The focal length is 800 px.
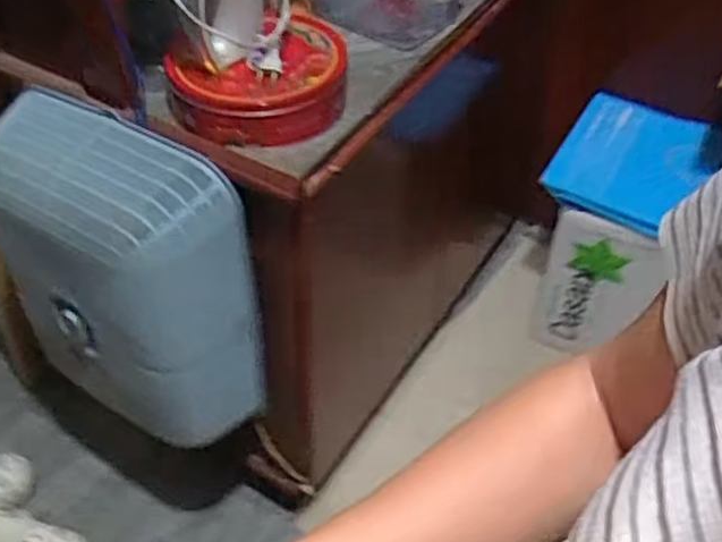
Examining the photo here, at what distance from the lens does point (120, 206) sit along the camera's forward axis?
93.1cm

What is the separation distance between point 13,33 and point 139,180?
14.09 inches

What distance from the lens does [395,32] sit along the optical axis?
1154 mm

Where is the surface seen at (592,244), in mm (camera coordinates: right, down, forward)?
(434, -52, 1555)

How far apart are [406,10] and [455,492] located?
0.832 meters

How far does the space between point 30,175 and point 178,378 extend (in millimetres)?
340

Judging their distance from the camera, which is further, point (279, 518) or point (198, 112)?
point (279, 518)

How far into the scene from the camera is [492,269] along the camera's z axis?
2.022 m

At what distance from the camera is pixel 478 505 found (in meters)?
0.439

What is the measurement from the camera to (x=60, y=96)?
1032 mm

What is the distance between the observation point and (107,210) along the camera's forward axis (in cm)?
93.3

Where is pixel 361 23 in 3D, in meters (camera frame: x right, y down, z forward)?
(0.000, -0.350, 1.112)

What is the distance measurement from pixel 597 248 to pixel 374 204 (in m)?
0.478

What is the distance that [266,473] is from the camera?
1433mm

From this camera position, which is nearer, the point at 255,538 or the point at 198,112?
the point at 198,112

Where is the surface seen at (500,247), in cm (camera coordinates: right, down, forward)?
(34.4, -6.0, 202.8)

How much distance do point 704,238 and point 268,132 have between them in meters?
0.694

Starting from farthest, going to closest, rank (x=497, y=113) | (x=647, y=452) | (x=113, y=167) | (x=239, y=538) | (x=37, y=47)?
1. (x=497, y=113)
2. (x=239, y=538)
3. (x=37, y=47)
4. (x=113, y=167)
5. (x=647, y=452)

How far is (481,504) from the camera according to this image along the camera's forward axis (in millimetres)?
439

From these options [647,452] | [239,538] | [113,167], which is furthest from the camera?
[239,538]

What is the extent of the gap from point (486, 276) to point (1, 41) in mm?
1260

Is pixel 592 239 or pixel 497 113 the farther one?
pixel 497 113

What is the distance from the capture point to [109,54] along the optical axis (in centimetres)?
105.2
